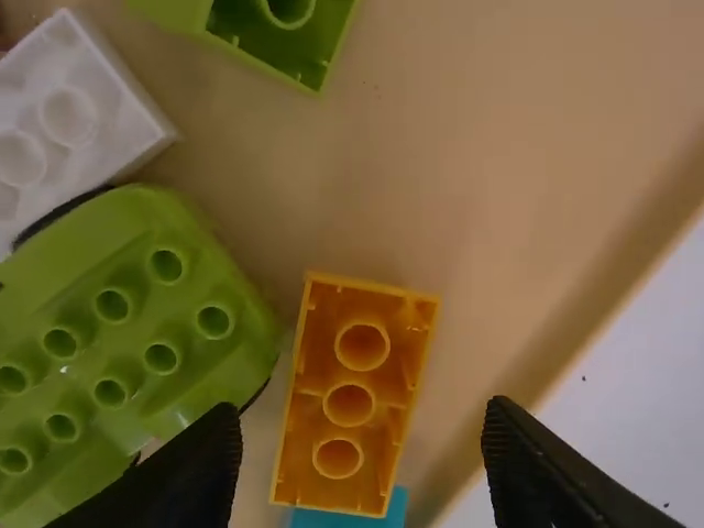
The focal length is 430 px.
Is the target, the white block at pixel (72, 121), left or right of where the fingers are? left
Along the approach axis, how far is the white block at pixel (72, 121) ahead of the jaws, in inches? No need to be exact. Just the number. 1
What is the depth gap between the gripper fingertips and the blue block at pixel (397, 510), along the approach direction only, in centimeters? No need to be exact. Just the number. 1
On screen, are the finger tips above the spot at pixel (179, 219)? no
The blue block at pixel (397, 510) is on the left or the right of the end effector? right
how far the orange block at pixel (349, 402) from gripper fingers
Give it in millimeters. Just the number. 16
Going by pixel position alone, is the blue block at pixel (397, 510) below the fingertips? yes
